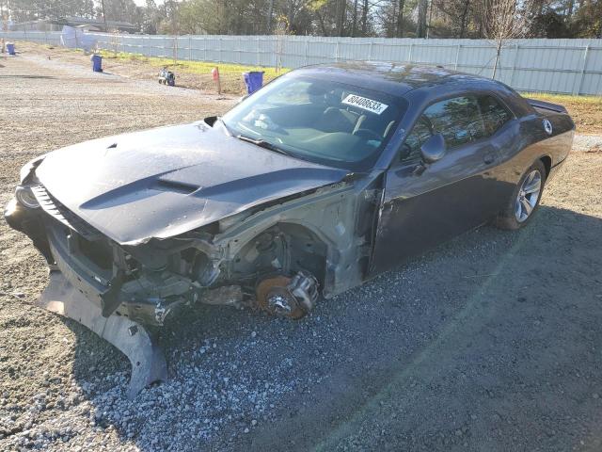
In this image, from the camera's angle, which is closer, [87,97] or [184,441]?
[184,441]

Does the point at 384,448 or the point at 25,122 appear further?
the point at 25,122

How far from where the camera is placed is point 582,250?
16.0 ft

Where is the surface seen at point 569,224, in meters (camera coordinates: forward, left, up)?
(5.56, -3.08, 0.02)

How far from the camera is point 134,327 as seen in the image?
287 cm

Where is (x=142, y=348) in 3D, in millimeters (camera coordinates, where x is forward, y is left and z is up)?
(2832, 926, -717)

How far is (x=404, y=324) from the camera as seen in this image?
139 inches

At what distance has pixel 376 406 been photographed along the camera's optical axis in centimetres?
274

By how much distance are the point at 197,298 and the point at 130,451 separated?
81cm

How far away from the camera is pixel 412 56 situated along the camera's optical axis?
919 inches

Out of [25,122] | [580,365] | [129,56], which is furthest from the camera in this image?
[129,56]

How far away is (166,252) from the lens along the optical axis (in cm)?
246

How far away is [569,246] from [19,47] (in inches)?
2361

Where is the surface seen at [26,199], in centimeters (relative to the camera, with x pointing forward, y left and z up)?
(310, 175, 17)

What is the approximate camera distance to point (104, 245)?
288 cm

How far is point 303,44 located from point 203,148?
26713mm

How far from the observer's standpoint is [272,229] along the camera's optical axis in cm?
296

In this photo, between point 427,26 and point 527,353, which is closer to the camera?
point 527,353

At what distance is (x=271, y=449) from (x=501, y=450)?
3.88 feet

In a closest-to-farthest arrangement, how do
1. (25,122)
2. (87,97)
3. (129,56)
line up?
(25,122)
(87,97)
(129,56)

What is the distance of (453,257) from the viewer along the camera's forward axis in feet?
15.2

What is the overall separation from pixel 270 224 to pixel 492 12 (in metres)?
20.3

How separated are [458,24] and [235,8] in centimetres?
2510
